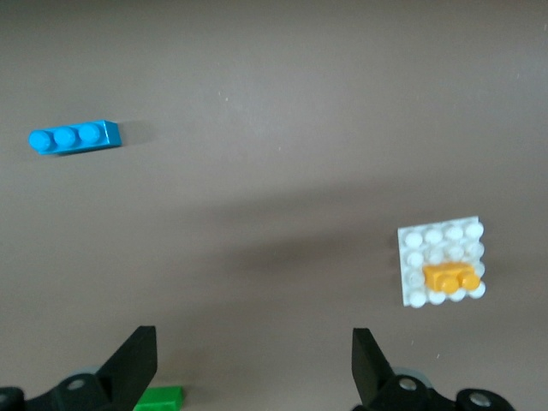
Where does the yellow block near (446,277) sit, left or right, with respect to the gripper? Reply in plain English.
With the gripper as reference, the yellow block near (446,277) sits to the right.
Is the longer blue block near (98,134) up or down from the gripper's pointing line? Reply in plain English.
To aim directly at the longer blue block near (98,134), the end effector must shift, in its own frame, up.
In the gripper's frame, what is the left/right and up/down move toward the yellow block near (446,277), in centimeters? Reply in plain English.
In the tool frame, pointing the fingers straight at the yellow block near (446,277) calls for a shift of 25.6 cm right and 6.5 cm down.
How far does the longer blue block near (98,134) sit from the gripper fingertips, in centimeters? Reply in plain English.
Distance from the claw tips to the longer blue block near (98,134) is estimated at 37.2 cm.
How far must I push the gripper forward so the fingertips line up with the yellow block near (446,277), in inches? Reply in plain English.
Measured along the approach axis, the fingertips are short of the yellow block near (446,277) by 12.2 in.
